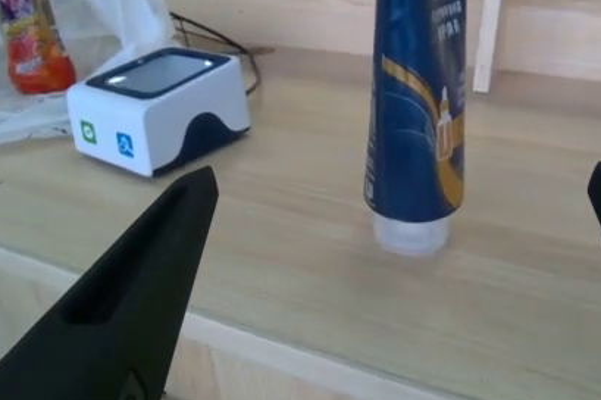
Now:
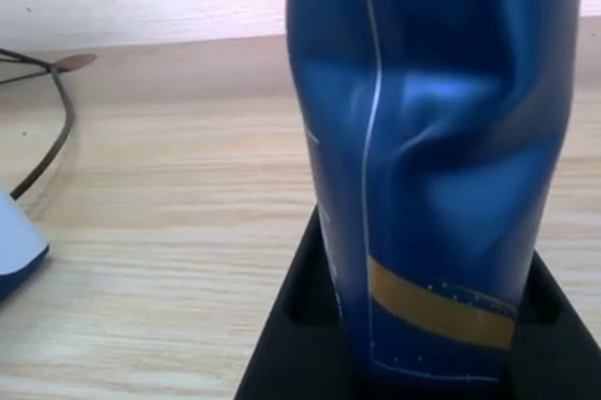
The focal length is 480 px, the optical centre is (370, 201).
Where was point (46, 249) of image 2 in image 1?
[249, 127]
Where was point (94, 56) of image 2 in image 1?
[273, 49]
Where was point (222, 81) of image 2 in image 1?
[358, 75]
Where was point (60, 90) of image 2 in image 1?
[253, 64]
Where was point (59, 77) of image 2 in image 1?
[253, 57]
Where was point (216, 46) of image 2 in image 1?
[357, 56]
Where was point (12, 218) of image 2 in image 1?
[241, 103]
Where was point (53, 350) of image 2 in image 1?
[250, 167]
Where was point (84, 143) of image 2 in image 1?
[267, 91]
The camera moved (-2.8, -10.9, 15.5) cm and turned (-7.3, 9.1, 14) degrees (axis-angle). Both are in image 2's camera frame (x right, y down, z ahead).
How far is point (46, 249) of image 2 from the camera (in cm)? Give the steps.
In image 1: (249, 127)
Lens distortion: small
With the camera's turn undone = (249, 127) rotated by (7.3, -9.1, -14) degrees = (136, 101)
Disparity in y = 101 - 249 = -148 px
Pixels from centre = 101 - 201 = -100 px
Depth = (focal length · move down - pixels from centre · move ahead) / disparity = (480 · (-10.9) - (-100) · 15.5) / (-148) = (-5232 - (-1550)) / (-148) = -3682 / (-148) = 24.9 cm
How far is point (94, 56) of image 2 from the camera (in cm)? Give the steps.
In image 1: (273, 49)
Lens distortion: small
With the camera's turn undone = (273, 49) rotated by (7.3, -9.1, -14) degrees = (138, 10)
Disparity in y = 10 - 56 = -46 px
Pixels from centre = 10 - 201 = -191 px
Depth = (focal length · move down - pixels from centre · move ahead) / disparity = (480 · (-10.9) - (-191) · 15.5) / (-46) = (-5232 - (-2960.5)) / (-46) = -2271.5 / (-46) = 49.4 cm
